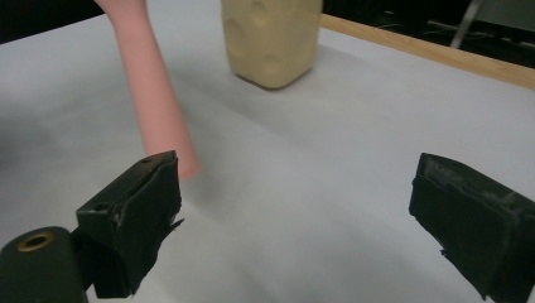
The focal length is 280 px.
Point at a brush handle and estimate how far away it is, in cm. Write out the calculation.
Location: (165, 136)
Endpoints: (131, 92), (170, 79)
Apparent size = √((170 − 131)² + (92 − 79)²) = 41 px
True size ≈ 2.3 cm
Distance = focal length × true size ÷ apparent size = 280 × 2.3 ÷ 41 = 15.7 cm
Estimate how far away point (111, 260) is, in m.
0.06
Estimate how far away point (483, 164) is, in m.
0.22
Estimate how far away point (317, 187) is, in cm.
21.0
